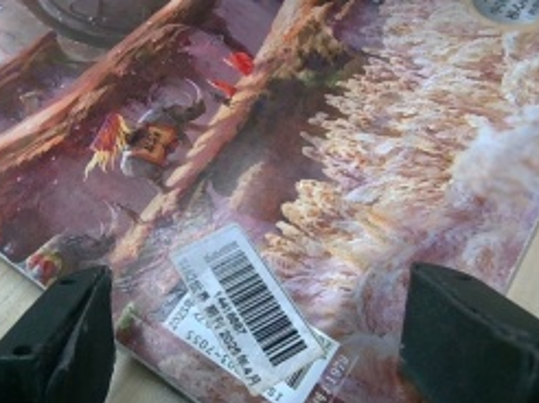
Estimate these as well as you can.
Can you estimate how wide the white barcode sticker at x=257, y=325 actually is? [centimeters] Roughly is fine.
~2 cm.

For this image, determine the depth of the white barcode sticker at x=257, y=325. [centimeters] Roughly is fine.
~11 cm.

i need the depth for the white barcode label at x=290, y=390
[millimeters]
~104 mm.

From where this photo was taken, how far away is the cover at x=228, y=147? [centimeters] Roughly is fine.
~13 cm.

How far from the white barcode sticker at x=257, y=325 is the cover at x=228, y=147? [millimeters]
~52 mm.

